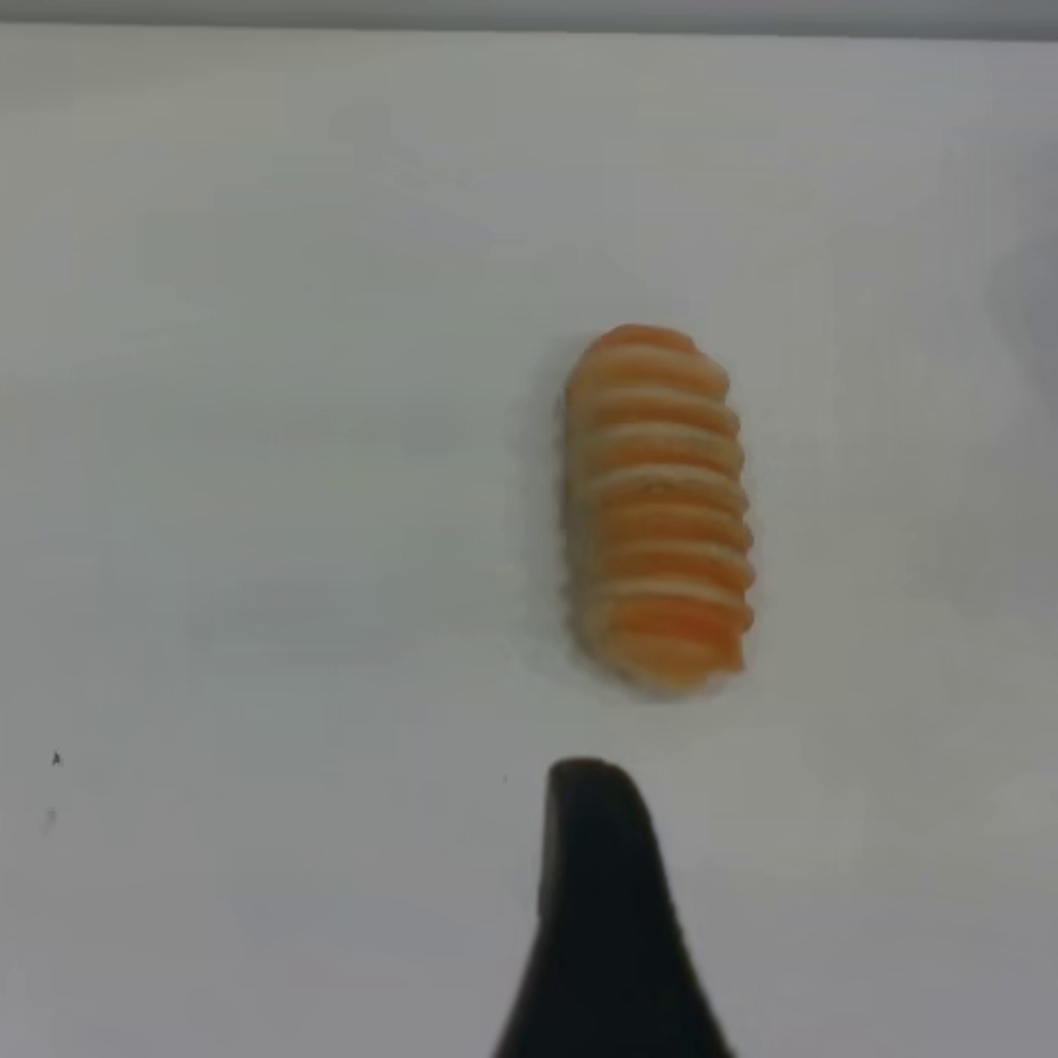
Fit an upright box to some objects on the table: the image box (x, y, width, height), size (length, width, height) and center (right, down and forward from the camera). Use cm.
1. orange ridged bread roll: [564, 324, 190, 368], [14.4, 6.1, 4.3], [4.4, -0.8, 50.7] cm

